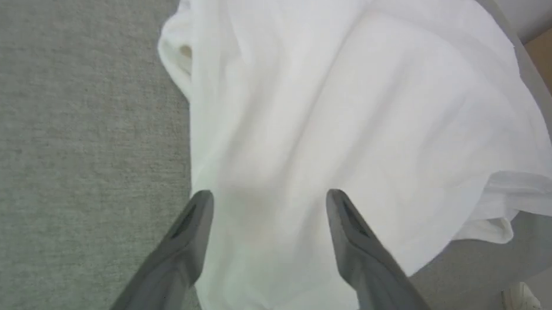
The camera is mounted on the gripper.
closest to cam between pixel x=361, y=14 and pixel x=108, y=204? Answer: pixel x=108, y=204
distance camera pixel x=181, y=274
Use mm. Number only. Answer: 74
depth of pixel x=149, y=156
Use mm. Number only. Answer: 131
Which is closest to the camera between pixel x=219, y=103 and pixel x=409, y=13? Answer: pixel x=219, y=103
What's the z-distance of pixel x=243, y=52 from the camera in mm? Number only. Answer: 140
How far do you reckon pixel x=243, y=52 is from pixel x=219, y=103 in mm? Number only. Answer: 29
